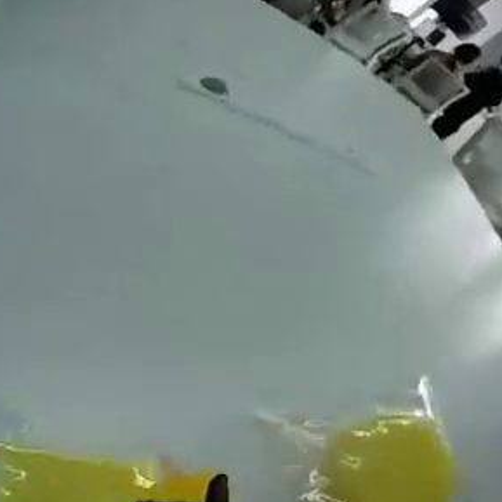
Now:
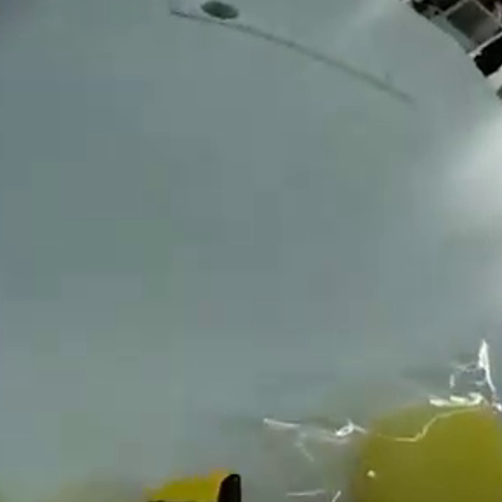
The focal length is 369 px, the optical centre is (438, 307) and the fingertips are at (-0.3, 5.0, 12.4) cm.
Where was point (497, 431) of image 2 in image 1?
[434, 433]
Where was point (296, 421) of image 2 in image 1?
[283, 417]
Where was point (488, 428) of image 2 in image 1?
[427, 429]
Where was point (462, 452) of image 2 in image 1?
[403, 450]
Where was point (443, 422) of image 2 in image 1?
[387, 426]
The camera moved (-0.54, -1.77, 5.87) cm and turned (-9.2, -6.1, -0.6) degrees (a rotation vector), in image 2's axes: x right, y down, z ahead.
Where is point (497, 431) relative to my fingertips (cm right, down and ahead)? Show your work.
Same point in image 1: (434, 433)
Lens distortion: small
Corrected for the turn = (434, 433) rotated by (9.2, 6.1, 0.6) degrees = (472, 370)
Parallax in y = 370 - 431 = -61 px
Pixels from centre = 370 - 307 = 63 px
Depth = (focal length * move down - pixels from centre * move ahead) / parallax = (369 * (-1.77) - 63 * 5.87) / (-61) = (-653.13 - 369.81) / (-61) = -1022.94 / (-61) = 16.8 cm
Right of the camera: about 2.8 cm
Down from the camera: about 5.9 cm
From the fingertips = (right, down, depth) - fingertips = (2.8, 5.9, 16.8) - (-0.3, 5.0, 12.4) = (3.1, 0.9, 4.4) cm
Between the fingers? no
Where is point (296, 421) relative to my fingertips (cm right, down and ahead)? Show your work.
Same point in image 1: (283, 417)
Lens distortion: significant, but it mostly cancels in the depth
Corrected for the turn = (283, 417) rotated by (9.2, 6.1, 0.6) degrees = (331, 351)
Parallax in y = 351 - 421 = -70 px
Pixels from centre = 351 - 307 = 44 px
Depth = (focal length * move down - pixels from centre * move ahead) / parallax = (369 * (-1.77) - 44 * 5.87) / (-70) = (-653.13 - 258.28) / (-70) = -911.41 / (-70) = 13.0 cm
Right of the camera: about -5.5 cm
Down from the camera: about 4.4 cm
From the fingertips = (right, down, depth) - fingertips = (-5.5, 4.4, 13.0) - (-0.3, 5.0, 12.4) = (-5.2, -0.6, 0.6) cm
Between the fingers? no
